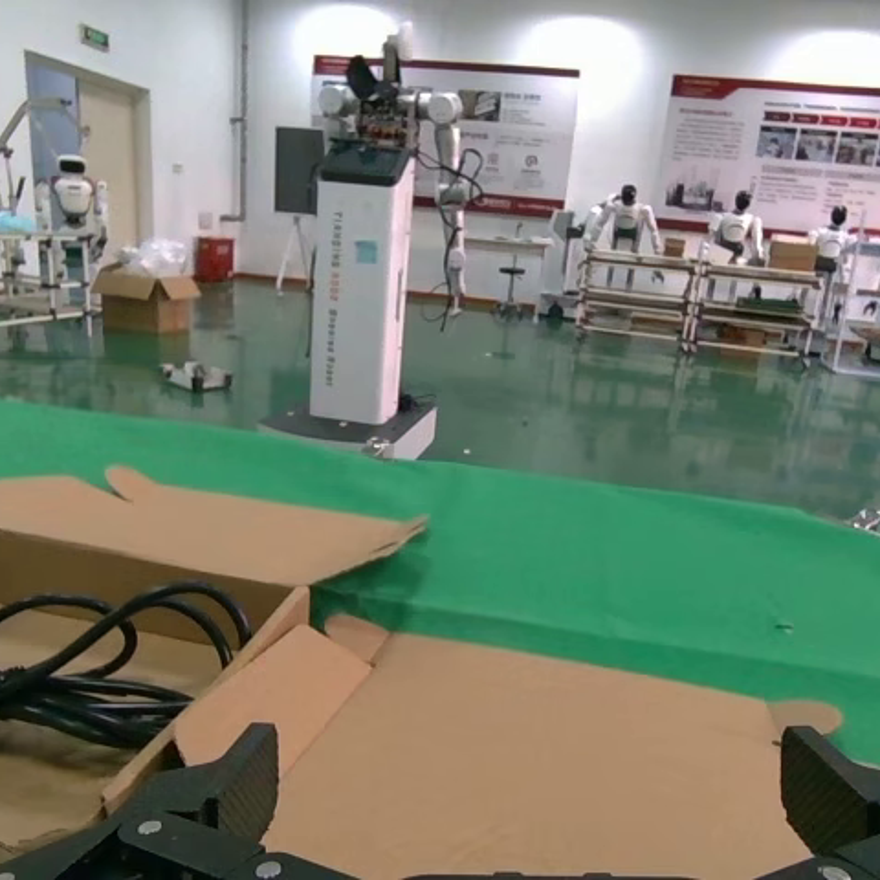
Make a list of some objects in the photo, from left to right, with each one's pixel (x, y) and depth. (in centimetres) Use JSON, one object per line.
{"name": "white humanoid robot", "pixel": [83, 202], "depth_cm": 561.8}
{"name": "green exit sign", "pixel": [94, 37], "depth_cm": 584.0}
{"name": "brown cardboard box", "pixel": [131, 303], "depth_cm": 537.6}
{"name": "red box", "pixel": [215, 255], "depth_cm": 706.3}
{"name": "white robot pedestal", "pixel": [365, 193], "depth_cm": 243.8}
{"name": "white humanoid robot", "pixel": [378, 131], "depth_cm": 260.5}
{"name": "wall poster board", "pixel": [521, 120], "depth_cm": 657.7}
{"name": "white humanoid robot", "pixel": [631, 219], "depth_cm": 644.9}
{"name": "brown cardboard box", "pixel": [671, 246], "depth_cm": 662.6}
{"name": "white humanoid robot", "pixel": [739, 231], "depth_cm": 624.9}
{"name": "brown cardboard box", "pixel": [785, 252], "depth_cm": 606.2}
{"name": "white humanoid robot", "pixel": [831, 241], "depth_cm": 591.5}

